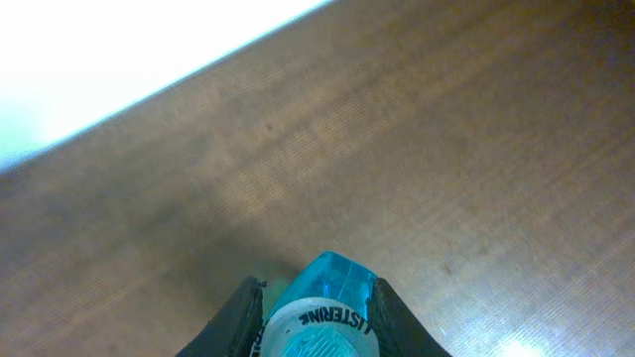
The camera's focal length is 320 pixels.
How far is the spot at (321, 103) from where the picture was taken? The spot at (321, 103) sits about 29.5 centimetres away.
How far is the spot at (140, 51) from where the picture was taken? The spot at (140, 51) sits about 26.0 centimetres away.
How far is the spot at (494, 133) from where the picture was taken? The spot at (494, 133) sits about 29.3 centimetres away.
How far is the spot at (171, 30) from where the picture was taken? The spot at (171, 30) sits about 26.1 centimetres away.
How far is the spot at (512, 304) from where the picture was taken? The spot at (512, 304) sits about 25.0 centimetres away.
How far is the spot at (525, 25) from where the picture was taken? The spot at (525, 25) sits about 33.1 centimetres away.
